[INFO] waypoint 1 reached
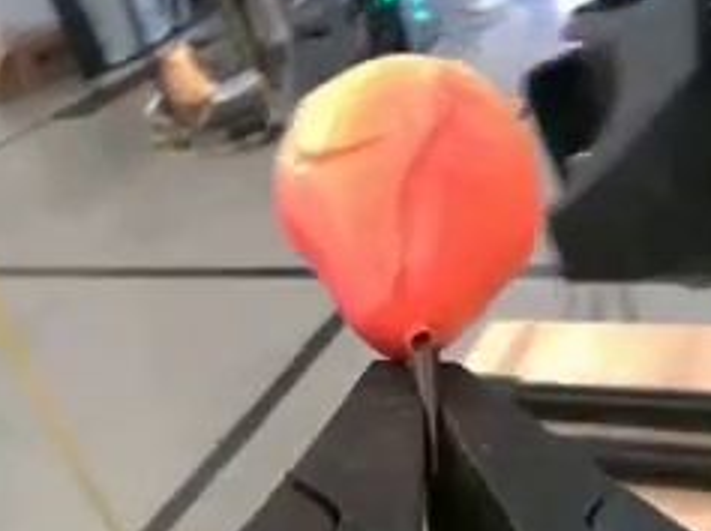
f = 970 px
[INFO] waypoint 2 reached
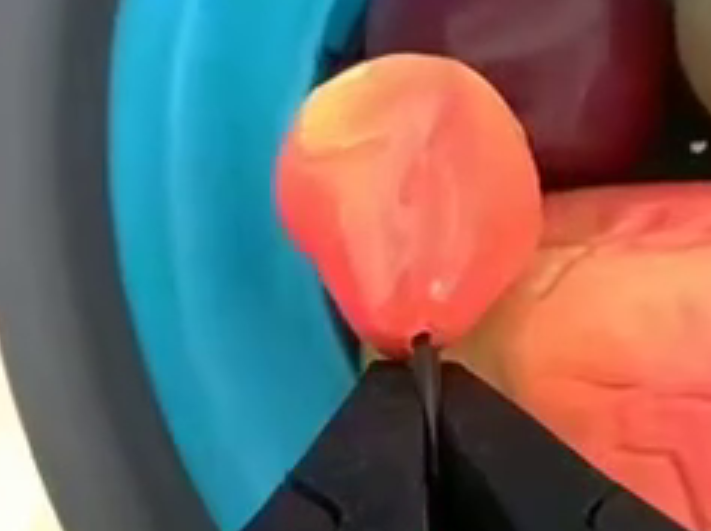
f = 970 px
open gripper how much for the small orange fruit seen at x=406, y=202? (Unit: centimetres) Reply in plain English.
Somewhere near 2.9 centimeters.
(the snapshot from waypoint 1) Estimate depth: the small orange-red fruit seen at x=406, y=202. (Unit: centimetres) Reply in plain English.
Somewhere near 10.4 centimeters.
